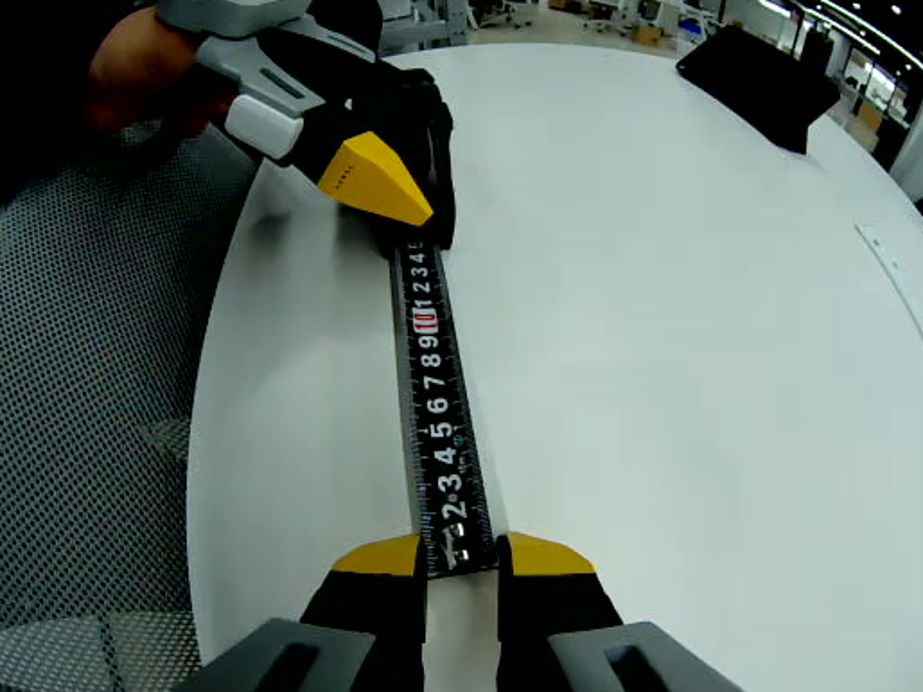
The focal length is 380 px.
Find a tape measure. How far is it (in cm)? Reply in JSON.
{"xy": [457, 536], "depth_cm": 10.6}
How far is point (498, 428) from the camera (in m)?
0.146
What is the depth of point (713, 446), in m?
0.134
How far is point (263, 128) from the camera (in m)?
0.126
